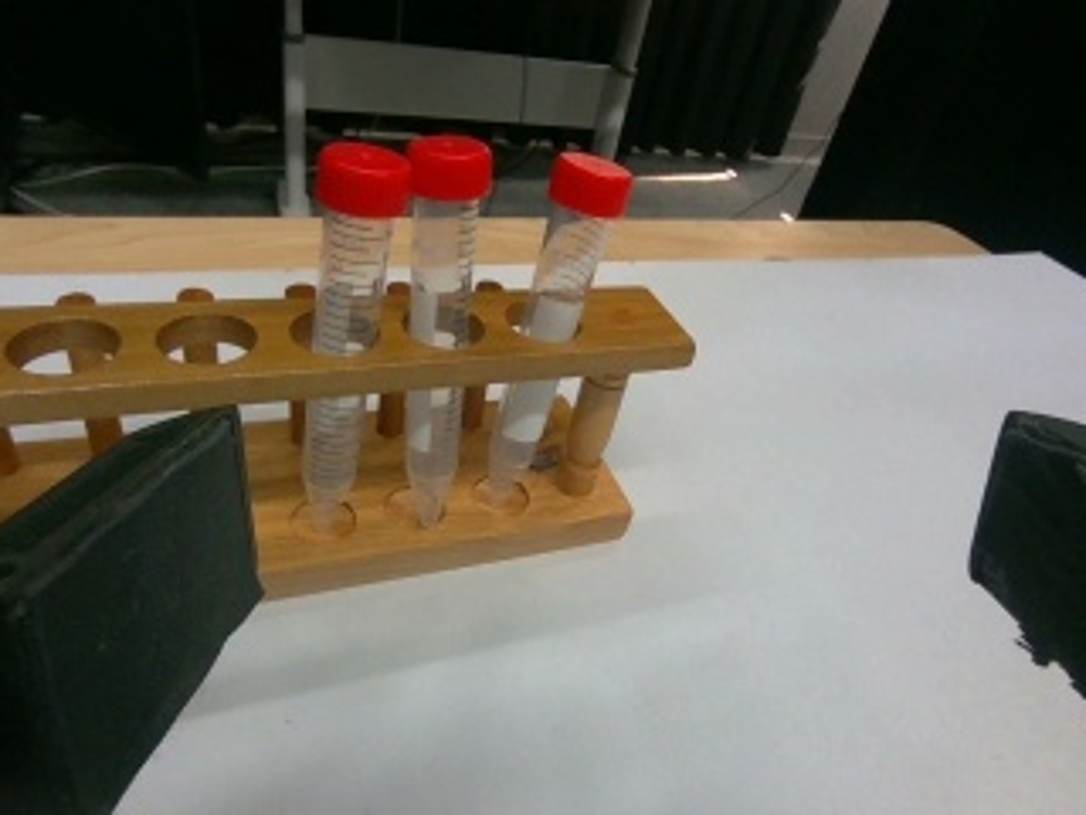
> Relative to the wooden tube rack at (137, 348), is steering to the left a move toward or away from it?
toward
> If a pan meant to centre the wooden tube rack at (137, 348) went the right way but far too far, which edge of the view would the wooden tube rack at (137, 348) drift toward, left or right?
right
